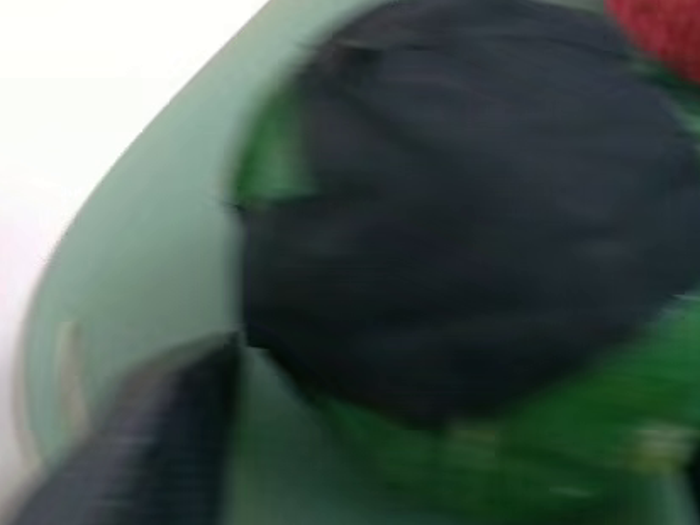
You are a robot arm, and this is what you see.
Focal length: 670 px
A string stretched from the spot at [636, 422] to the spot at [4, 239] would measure 11 centimetres.
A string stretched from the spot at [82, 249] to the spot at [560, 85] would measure 9 centimetres.
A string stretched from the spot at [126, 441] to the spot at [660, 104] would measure 7 centimetres.
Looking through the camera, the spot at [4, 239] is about 13 centimetres away.
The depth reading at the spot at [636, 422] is 7 centimetres.
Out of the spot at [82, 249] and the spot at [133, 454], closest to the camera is the spot at [133, 454].
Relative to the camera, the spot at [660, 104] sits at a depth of 7 centimetres.
